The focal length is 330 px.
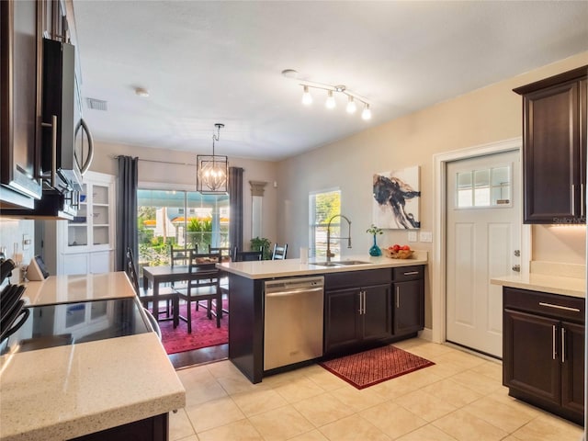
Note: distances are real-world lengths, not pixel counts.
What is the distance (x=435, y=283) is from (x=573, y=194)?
66.8 inches

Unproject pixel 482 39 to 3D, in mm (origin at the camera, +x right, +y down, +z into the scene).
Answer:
(1403, -1348, 2426)

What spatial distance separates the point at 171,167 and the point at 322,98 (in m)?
3.51

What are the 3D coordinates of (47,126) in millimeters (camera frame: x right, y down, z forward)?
(-575, -220, 761)

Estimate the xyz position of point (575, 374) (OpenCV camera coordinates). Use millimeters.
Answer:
(1820, 994, 2109)

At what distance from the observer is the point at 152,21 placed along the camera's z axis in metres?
2.22

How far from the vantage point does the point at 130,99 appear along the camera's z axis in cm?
359

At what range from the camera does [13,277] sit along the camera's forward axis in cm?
214

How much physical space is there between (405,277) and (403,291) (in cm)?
15

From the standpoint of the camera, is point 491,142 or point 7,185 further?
point 491,142

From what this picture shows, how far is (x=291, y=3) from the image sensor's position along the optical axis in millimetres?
2035

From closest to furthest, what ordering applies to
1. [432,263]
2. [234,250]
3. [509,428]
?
[509,428], [432,263], [234,250]

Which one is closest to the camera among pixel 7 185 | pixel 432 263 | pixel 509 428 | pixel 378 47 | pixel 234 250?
pixel 7 185

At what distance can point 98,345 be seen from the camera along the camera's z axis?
3.77ft

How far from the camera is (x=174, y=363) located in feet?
10.3

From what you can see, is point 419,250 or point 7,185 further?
point 419,250

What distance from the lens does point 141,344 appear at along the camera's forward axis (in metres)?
1.17

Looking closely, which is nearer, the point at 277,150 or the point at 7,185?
the point at 7,185

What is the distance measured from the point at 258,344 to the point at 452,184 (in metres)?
2.68

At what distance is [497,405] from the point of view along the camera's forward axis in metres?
2.40

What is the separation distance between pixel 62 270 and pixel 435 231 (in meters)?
5.01

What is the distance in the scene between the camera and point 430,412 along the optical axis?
7.59 feet

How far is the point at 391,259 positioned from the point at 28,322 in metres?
3.42
